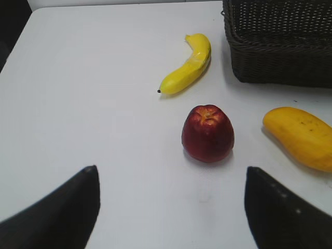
The camera is separated from the apple at (207, 133) by thirty-one centimetres.
The estimated distance from the apple at (207, 133) to the spot at (108, 196) is sixteen centimetres.
The distance of the spot at (196, 171) from the spot at (6, 84) is about thirty-seven centimetres.
